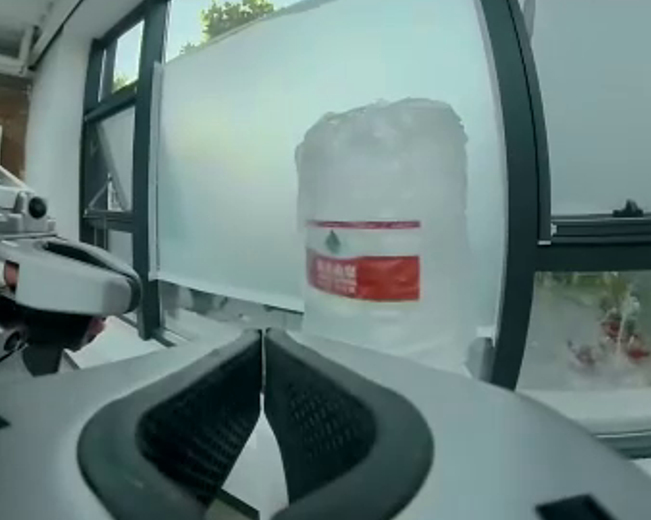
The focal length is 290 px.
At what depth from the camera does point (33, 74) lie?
1.73m

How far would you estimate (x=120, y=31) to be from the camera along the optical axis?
1.45 metres

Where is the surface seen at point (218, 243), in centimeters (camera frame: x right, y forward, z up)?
(-49.8, 131.4, 6.5)

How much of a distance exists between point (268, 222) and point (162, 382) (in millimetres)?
1138

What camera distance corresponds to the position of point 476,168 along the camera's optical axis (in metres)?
0.83

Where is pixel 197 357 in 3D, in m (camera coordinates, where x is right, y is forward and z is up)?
(-0.037, 0.083, -0.031)

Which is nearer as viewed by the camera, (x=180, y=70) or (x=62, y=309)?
(x=62, y=309)

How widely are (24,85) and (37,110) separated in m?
0.72

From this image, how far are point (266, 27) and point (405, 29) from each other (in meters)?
0.61

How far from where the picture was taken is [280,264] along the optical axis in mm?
1192

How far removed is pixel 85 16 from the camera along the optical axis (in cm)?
123.1

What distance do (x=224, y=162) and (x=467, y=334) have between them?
1163 mm

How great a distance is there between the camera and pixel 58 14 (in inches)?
45.38

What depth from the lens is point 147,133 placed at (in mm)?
1359

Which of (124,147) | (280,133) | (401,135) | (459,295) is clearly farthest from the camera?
(124,147)

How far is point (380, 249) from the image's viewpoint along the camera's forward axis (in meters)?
0.37

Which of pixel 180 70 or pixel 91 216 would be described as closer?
pixel 180 70

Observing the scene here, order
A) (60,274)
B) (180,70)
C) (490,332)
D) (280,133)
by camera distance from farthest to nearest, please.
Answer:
1. (180,70)
2. (280,133)
3. (490,332)
4. (60,274)

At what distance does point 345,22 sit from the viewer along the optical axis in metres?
0.86

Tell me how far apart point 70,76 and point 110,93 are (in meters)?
0.46

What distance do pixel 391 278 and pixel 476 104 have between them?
736 millimetres

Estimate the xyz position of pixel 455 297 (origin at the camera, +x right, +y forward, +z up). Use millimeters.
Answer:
(173, 396, -53)

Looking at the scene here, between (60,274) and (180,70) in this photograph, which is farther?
(180,70)
